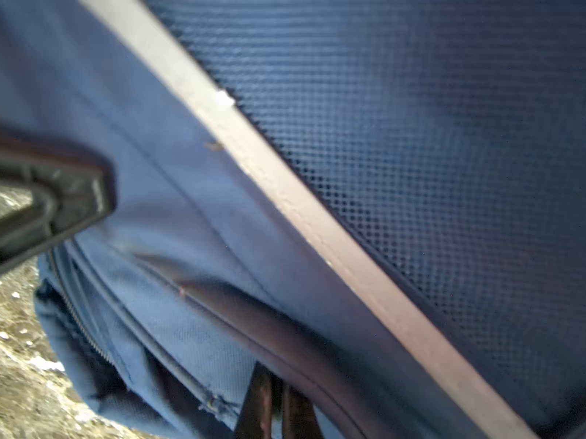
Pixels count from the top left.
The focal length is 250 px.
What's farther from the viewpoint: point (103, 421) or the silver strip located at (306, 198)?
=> point (103, 421)
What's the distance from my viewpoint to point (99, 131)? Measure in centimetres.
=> about 5.9 centimeters
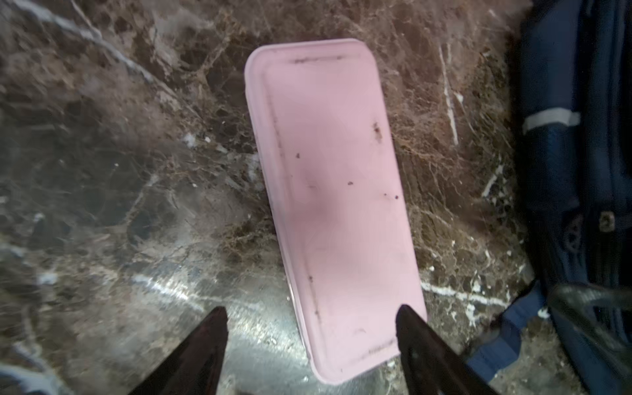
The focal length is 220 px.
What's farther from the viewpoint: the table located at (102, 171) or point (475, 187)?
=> point (475, 187)
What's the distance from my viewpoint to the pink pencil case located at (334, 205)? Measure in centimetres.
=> about 13.9 centimeters
